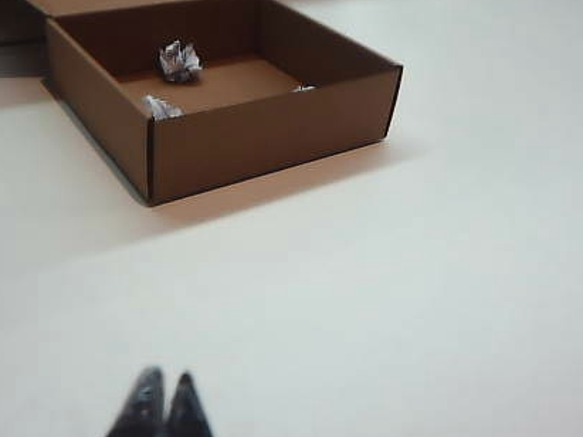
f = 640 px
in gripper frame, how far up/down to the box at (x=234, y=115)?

Down 10.4 centimetres.

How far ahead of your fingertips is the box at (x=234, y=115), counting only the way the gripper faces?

29.7 centimetres.

